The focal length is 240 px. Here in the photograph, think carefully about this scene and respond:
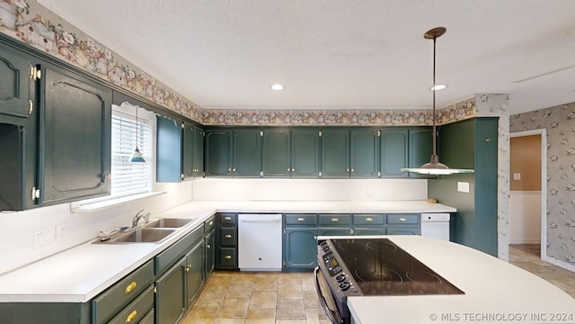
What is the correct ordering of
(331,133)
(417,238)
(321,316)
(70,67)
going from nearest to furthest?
(70,67) < (321,316) < (417,238) < (331,133)

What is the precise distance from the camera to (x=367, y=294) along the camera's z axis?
1.19 metres

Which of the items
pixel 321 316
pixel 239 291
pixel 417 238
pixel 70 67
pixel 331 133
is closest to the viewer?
pixel 70 67

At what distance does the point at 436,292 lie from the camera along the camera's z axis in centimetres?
121

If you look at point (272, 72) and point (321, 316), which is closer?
point (321, 316)

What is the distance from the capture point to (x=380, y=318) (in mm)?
1008

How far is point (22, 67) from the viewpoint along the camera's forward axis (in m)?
1.16

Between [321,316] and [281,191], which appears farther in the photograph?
[281,191]

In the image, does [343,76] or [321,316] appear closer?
[321,316]

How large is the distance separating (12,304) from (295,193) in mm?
3147

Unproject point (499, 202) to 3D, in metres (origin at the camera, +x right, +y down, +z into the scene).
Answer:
(2.65, 0.50, 2.97)

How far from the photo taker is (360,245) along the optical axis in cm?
199

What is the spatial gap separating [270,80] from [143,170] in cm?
179

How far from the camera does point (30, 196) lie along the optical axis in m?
1.22

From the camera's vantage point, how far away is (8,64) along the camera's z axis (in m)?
1.11

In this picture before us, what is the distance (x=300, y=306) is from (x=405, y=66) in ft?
8.65

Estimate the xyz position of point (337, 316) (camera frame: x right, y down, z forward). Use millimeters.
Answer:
(260, 802, 1241)

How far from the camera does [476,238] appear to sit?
2.99m

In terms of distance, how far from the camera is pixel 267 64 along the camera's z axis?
6.93 ft

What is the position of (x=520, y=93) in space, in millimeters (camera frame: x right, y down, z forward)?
(2867, -845, 2932)

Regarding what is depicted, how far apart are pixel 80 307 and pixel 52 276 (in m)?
0.33

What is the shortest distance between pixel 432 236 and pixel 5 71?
422 cm

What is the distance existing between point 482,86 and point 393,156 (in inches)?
54.4
